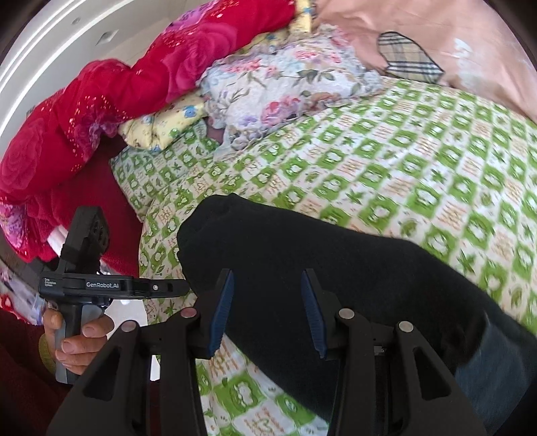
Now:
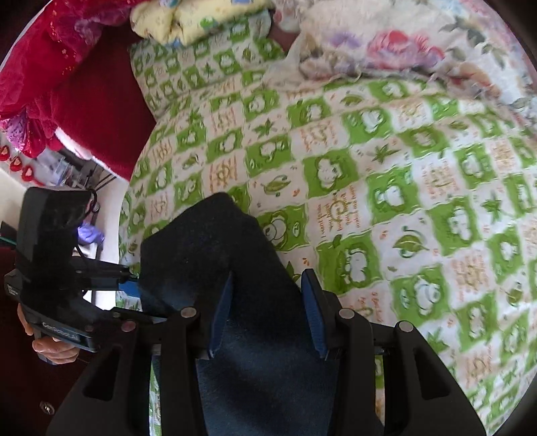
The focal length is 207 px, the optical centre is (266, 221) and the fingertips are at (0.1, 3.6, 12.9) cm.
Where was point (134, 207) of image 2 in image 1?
[153, 253]
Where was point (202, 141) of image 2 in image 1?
[192, 199]
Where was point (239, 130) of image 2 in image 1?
[212, 186]
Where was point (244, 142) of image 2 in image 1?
[217, 187]
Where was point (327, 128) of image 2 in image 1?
[255, 162]
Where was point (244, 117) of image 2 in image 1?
[211, 179]
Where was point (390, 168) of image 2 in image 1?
[288, 159]
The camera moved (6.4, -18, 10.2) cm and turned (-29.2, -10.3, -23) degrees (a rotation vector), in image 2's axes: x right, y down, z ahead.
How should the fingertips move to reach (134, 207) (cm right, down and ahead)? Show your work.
Match in image 1: (153, 253)
Lens distortion: noticeable, but triangulation still works here
Without the rotation = (153, 253) rotated by (29.2, 10.3, 23) degrees = (206, 106)
Shift in y = 106 − 207 = -101 px
Pixels from centre = 106 − 221 = -115 px
Depth = (focal length × move down − pixels from centre × move ahead) / shift = (207 × (-18) − (-115) × 10.2) / (-101) = (-3726 − (-1173)) / (-101) = -2553 / (-101) = 25.3 cm
Right of the camera ≈ -18.9 cm
Down from the camera ≈ -2.1 cm
From the fingertips = (right, down, depth) − fingertips = (-18.9, -2.1, 25.3) − (0.1, 3.6, 12.9) = (-19.0, -5.7, 12.4) cm
If I closed now, would that point be between the fingertips? no
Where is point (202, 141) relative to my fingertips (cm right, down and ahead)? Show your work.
Match in image 1: (192, 199)
Lens distortion: small
Without the rotation = (192, 199) rotated by (29.2, 10.3, 23) degrees = (260, 54)
Shift in y = 54 − 141 = -87 px
Pixels from centre = 54 − 221 = -167 px
Depth = (focal length × move down − pixels from centre × move ahead) / shift = (207 × (-18) − (-167) × 10.2) / (-87) = (-3726 − (-1703.4)) / (-87) = -2022.6 / (-87) = 23.2 cm
Right of the camera ≈ -7.8 cm
Down from the camera ≈ -9.9 cm
From the fingertips = (right, down, depth) − fingertips = (-7.8, -9.9, 23.2) − (0.1, 3.6, 12.9) = (-7.9, -13.5, 10.3) cm
If I closed now, would that point be between the fingertips? no
